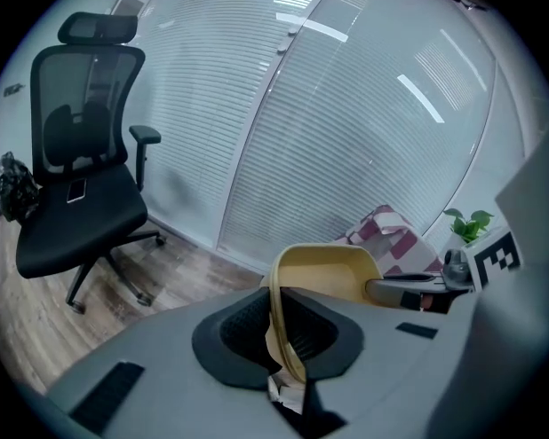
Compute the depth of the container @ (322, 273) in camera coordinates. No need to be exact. Roughly 16 centimeters from the viewpoint.
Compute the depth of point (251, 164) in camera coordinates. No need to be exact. Roughly 53 centimeters from the viewpoint.
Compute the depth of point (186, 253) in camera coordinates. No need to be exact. Roughly 73 centimeters from the viewpoint.
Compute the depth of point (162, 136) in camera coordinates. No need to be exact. Roughly 49 centimeters from the viewpoint.
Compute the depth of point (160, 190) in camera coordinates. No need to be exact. Roughly 65 centimeters from the viewpoint.
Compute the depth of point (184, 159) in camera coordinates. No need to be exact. Roughly 54 centimeters from the viewpoint.
